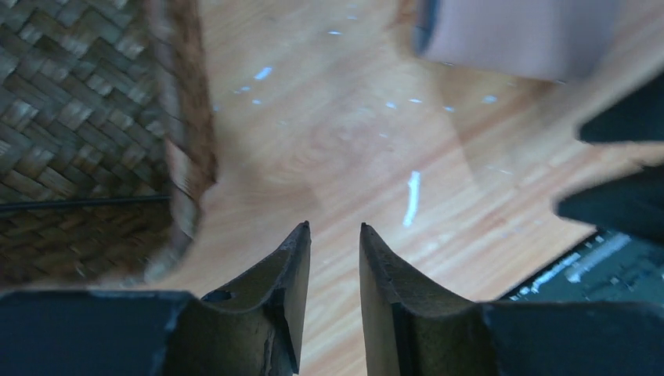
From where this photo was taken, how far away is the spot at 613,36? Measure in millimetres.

About 199 millimetres.

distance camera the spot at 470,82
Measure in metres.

Close to 0.184 metres.

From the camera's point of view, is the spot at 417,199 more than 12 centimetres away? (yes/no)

yes

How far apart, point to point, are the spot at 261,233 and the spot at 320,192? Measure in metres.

Around 0.038 metres, point to point.

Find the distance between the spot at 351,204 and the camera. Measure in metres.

It's 0.189 metres away.

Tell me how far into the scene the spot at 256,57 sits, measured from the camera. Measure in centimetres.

Roughly 15.2 centimetres.

